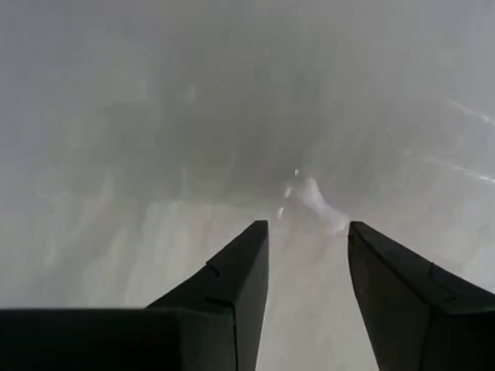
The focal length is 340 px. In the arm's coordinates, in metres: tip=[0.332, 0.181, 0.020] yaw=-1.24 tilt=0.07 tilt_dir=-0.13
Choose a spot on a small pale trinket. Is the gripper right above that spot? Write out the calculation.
Small pale trinket: at (307, 194)
Going straight down, the gripper lands at: (311, 218)
Offset right in the picture ≈ -0.002 m
Offset up in the picture ≈ 0.010 m
Picture right, in the arm's axes = (cos(yaw), sin(yaw)) = (cos(-1.24), sin(-1.24)) = (0.325, -0.946)
Picture up, in the arm's axes = (-sin(yaw), cos(yaw)) = (0.946, 0.325)
Move = offset right · picture right + offset up · picture up = -0.002 · (0.325, -0.946) + 0.010 · (0.946, 0.325) = (0.009, 0.005) m
New position = tip + move = (0.332, 0.181) + (0.009, 0.005) = (0.341, 0.186) m
Distance to move = √(0.009² + 0.005²) = 0.010 m
Lined up (within 0.02 m)? 0.010 < 0.02, so yes
